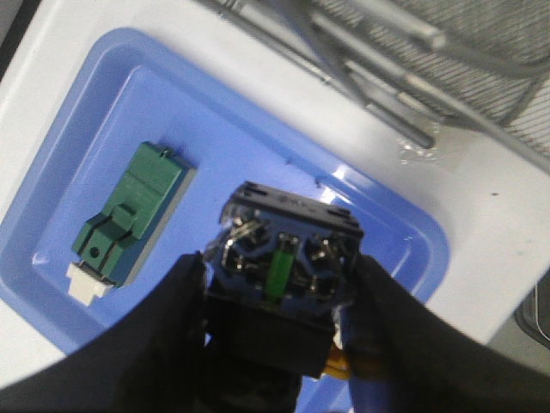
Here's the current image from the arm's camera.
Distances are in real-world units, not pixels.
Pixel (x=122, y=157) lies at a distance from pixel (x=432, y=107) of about 10.4 in.
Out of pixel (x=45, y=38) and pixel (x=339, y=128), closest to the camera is pixel (x=339, y=128).
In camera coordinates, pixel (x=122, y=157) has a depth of 14.9 in.
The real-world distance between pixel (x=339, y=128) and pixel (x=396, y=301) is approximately 9.9 in.
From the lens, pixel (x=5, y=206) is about 16.1 in away.
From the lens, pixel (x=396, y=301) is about 3.7 in away.
